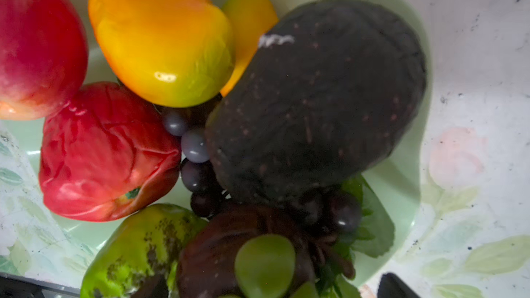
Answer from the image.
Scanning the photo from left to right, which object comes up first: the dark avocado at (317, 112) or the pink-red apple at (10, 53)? The pink-red apple
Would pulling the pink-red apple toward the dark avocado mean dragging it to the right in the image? Yes
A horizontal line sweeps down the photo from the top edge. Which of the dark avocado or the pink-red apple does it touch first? The pink-red apple
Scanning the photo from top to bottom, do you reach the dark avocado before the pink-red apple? No
